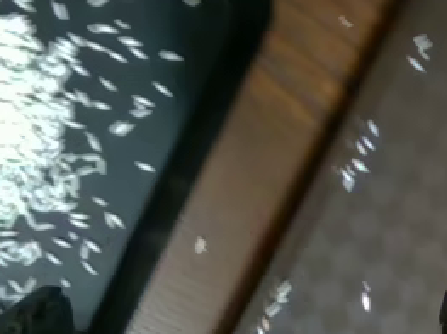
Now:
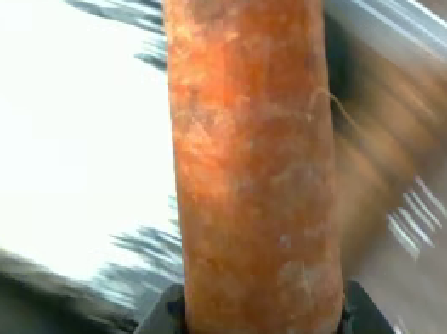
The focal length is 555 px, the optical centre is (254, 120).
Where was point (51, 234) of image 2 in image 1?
out of view
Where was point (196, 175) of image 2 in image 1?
moved
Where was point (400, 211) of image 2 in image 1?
[340, 151]
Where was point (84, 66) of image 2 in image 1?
out of view
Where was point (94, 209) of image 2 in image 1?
out of view
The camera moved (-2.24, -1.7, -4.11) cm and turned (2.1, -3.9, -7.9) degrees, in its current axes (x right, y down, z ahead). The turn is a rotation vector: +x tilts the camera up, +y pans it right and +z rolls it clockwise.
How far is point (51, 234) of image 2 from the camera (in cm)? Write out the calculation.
Match in image 1: out of view, so can't triangulate
Estimated depth ≈ 25.8 cm
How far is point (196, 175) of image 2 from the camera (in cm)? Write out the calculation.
Match in image 1: it moved, so can't triangulate
Estimated depth ≈ 7.2 cm
